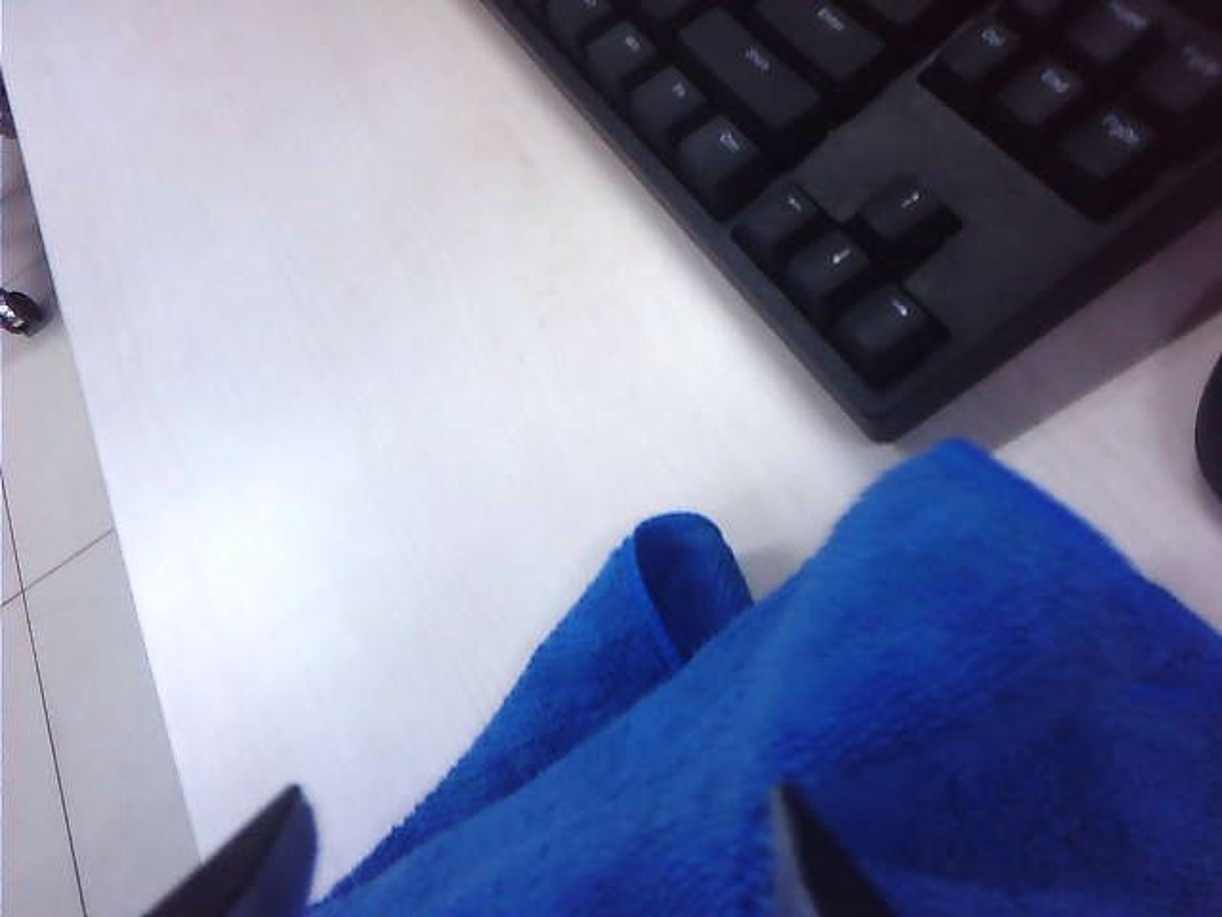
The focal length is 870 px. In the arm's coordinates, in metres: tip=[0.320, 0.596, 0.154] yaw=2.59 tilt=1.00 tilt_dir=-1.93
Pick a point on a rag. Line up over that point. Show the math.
Rag: pixel (919, 707)
Where the gripper would land: (726, 824)
Gap right in the image ~ 0.042 m
Gap up in the image ~ 0.014 m
Image right, in the arm's axes = (cos(yaw), sin(yaw)) = (cos(2.59), sin(2.59)) = (-0.852, 0.524)
Image up, in the arm's axes = (-sin(yaw), cos(yaw)) = (-0.524, -0.852)
Move = gap right * image right + gap up * image up = 0.042 * (-0.852, 0.524) + 0.014 * (-0.524, -0.852) = (-0.043, 0.010) m
Goal = tip + move = (0.320, 0.596) + (-0.043, 0.010) = (0.277, 0.606) m
Distance to move = sqrt((-0.043)**2 + 0.010**2) = 0.044 m
Lined up already (within 0.02 m)? 0.044 >= 0.02, so no
